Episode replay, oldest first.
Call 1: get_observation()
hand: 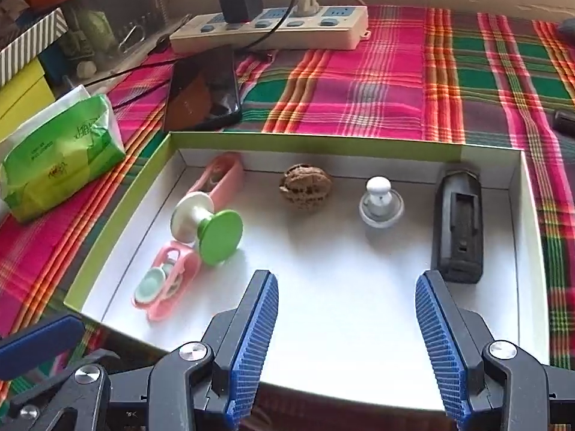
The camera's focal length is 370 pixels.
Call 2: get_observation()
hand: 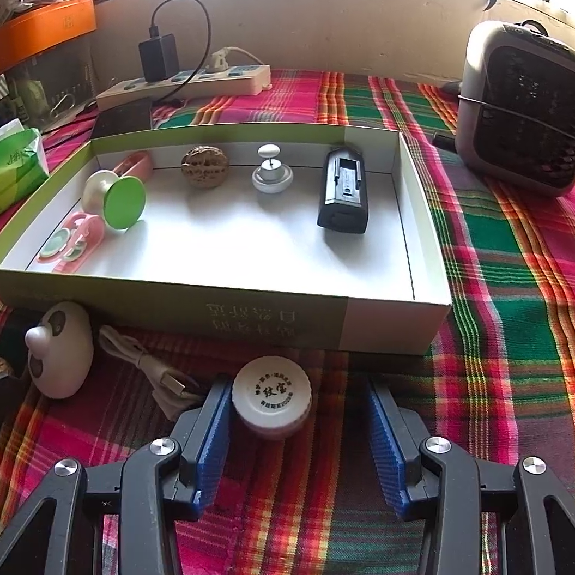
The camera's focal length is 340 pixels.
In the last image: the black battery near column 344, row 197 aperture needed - 2.4cm
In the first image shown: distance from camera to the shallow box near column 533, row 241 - 16.5cm
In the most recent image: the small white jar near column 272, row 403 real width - 2.6cm
